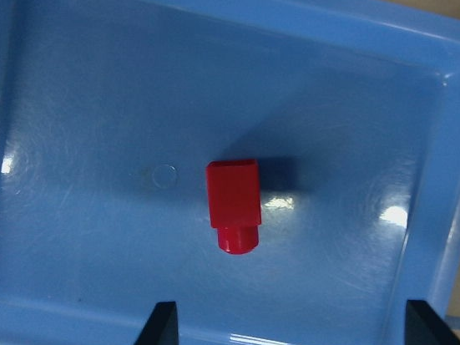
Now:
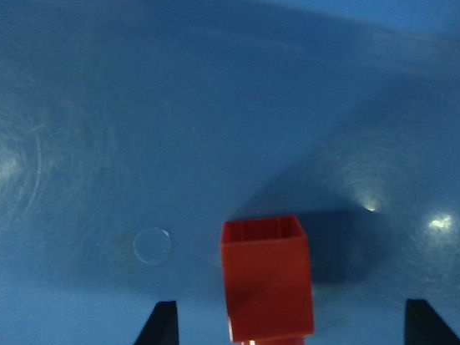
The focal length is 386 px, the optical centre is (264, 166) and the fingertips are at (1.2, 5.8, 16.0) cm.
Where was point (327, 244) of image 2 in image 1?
[278, 178]
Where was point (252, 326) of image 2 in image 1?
[223, 217]
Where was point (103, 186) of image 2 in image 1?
[133, 137]
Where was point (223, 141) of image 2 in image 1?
[211, 111]
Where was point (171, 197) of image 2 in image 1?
[177, 145]
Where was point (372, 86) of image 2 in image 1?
[312, 77]
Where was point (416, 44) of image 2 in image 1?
[345, 53]
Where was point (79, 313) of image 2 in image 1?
[116, 217]
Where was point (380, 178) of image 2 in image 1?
[315, 136]
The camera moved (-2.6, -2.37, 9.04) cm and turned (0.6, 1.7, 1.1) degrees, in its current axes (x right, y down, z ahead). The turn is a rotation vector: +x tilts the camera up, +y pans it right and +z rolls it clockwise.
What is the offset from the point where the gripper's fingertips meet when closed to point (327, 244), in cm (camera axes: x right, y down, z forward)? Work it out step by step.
Same point in image 1: (278, 178)
Lens distortion: small
With the camera's turn undone = (278, 178) rotated by (-0.6, -1.7, -1.1) degrees = (267, 182)
Shift in y = 182 - 244 = -62 px
Pixels from centre = 182 - 166 = 16 px
Depth = (focal length * move down - pixels from centre * move ahead) / shift = (386 * (-2.37) - 16 * 9.04) / (-62) = (-914.82 - 144.64) / (-62) = -1059.46 / (-62) = 17.1 cm
Right of the camera = (x - centre x) * depth / focal length = (327 - 264) * 17.1 / 386 = 2.8 cm
Down from the camera = (y - centre y) * depth / focal length = (244 - 166) * 17.1 / 386 = 3.5 cm
From the fingertips = (right, down, depth) - fingertips = (2.8, 3.5, 17.1) - (1.2, 5.8, 16.0) = (1.6, -2.3, 1.1) cm
If I closed now, would that point be between the fingertips? no
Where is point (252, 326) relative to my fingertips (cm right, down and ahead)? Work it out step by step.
Same point in image 1: (223, 217)
Lens distortion: small
With the camera's turn undone = (223, 217) rotated by (-0.6, -1.7, -1.1) degrees = (212, 222)
Shift in y = 222 - 326 = -104 px
Pixels from centre = 222 - 166 = 56 px
Depth = (focal length * move down - pixels from centre * move ahead) / shift = (386 * (-2.37) - 56 * 9.04) / (-104) = (-914.82 - 506.24) / (-104) = -1421.06 / (-104) = 13.7 cm
Right of the camera = (x - centre x) * depth / focal length = (252 - 264) * 13.7 / 386 = -0.4 cm
Down from the camera = (y - centre y) * depth / focal length = (326 - 166) * 13.7 / 386 = 5.7 cm
From the fingertips = (right, down, depth) - fingertips = (-0.4, 5.7, 13.7) - (1.2, 5.8, 16.0) = (-1.6, -0.1, -2.3) cm
If I closed now, would that point be between the fingertips? yes
